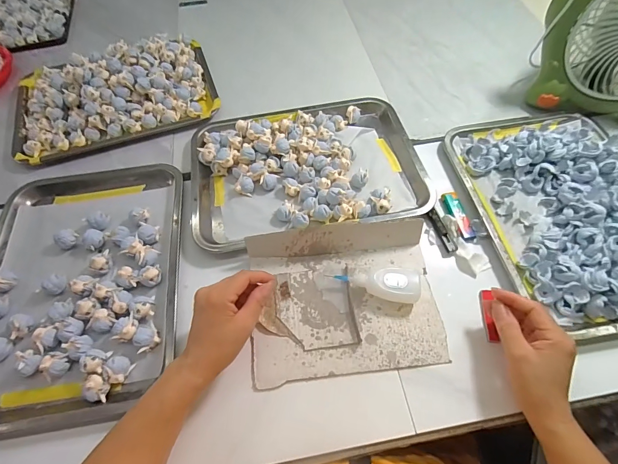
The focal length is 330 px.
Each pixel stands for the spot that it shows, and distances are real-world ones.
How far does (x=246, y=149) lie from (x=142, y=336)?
30.8 cm

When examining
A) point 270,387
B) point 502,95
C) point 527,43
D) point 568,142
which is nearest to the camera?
point 270,387

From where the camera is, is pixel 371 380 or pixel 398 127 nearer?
pixel 371 380

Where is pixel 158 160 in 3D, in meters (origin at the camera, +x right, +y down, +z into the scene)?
(-0.255, -0.121, 0.564)

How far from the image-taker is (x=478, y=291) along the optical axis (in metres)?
0.432

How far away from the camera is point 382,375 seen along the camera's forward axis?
385 mm

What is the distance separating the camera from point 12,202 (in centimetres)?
50.7

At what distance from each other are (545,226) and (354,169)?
0.282 metres

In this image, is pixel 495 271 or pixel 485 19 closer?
pixel 495 271

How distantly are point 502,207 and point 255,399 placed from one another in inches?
16.76

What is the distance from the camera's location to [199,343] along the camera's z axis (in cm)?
32.9

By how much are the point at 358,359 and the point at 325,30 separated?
0.702m

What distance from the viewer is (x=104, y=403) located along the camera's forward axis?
368mm

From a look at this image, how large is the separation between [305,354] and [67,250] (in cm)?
36.5

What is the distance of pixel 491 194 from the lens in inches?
19.93

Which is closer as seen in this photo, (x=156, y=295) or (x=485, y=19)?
(x=156, y=295)

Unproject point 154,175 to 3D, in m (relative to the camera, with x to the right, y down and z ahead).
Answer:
(-0.251, -0.092, 0.541)

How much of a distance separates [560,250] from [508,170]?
149 mm

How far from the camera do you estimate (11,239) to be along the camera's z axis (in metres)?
0.481

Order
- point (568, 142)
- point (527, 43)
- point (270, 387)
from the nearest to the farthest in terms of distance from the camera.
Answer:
point (270, 387) < point (568, 142) < point (527, 43)

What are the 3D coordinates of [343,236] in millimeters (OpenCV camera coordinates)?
(46, 7, 444)

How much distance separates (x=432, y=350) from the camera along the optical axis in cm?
39.6

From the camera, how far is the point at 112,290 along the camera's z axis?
0.418 meters
